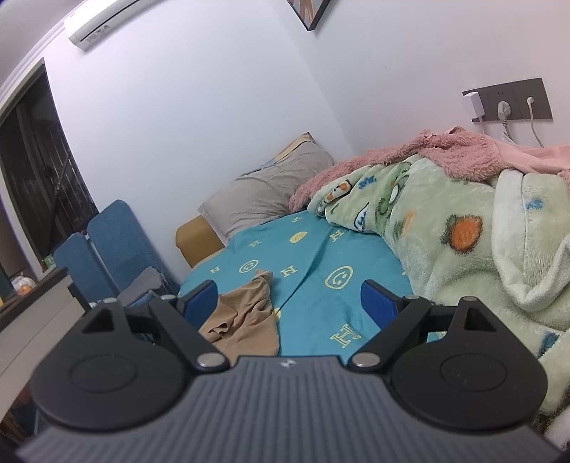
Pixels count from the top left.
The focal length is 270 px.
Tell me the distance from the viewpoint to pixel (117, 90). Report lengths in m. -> 1.197
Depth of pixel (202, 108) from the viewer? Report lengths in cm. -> 130.8
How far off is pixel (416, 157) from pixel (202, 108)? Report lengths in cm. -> 116.6
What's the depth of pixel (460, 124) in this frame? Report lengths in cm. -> 59.3
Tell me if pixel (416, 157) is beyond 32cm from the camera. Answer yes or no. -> Yes
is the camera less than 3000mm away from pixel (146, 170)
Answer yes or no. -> Yes
